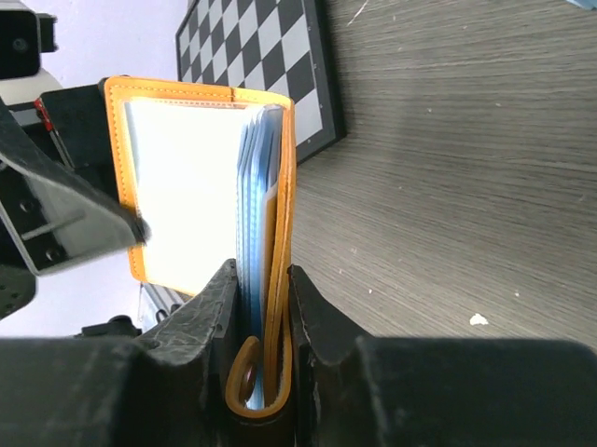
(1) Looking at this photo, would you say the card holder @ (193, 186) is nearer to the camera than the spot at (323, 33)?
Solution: Yep
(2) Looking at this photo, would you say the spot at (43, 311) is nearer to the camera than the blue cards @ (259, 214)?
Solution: Nope
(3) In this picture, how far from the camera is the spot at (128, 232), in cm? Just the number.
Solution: 18.3
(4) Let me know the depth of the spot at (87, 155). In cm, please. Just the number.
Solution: 23.8
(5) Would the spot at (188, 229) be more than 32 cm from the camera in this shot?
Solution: Nope
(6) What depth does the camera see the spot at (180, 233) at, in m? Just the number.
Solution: 0.177
